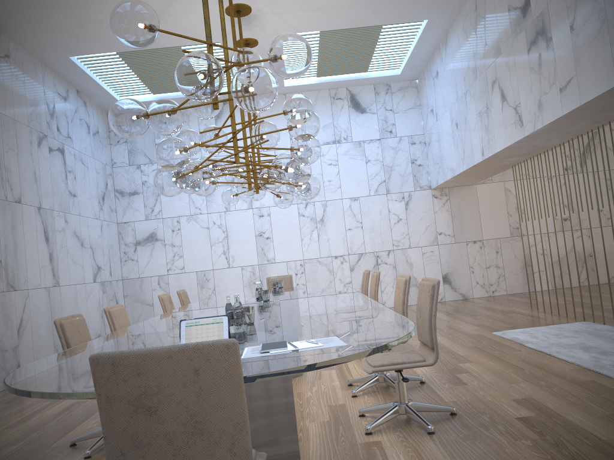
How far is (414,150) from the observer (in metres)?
11.9

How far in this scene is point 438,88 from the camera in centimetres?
1044

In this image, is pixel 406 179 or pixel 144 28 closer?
pixel 144 28

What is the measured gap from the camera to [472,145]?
29.1 ft

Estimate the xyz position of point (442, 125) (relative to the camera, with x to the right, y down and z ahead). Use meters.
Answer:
(2.66, -2.05, 10.43)

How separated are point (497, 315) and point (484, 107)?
10.9ft

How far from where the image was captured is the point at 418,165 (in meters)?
11.9

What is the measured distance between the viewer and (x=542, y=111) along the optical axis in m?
6.31

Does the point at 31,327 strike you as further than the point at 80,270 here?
No

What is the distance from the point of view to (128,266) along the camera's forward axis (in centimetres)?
1168

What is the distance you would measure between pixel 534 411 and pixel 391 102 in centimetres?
922

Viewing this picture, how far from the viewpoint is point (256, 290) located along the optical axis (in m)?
5.78

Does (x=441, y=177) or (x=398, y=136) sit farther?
(x=398, y=136)

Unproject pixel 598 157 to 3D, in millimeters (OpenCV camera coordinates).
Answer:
(6533, -1632, 11908)

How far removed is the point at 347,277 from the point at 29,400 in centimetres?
705

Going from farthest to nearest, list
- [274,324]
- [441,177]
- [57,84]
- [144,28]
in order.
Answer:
[441,177]
[57,84]
[274,324]
[144,28]

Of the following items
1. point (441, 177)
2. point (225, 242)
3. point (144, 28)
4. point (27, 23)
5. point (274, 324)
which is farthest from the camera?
point (225, 242)

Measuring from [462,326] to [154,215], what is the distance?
7.10m

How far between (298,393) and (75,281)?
5.91 meters

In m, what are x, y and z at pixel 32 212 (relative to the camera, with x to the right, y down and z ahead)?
(-4.15, -0.26, 8.04)

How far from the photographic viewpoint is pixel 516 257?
11.8 meters

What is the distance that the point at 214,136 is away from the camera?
5.18 metres

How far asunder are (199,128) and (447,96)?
5.40m
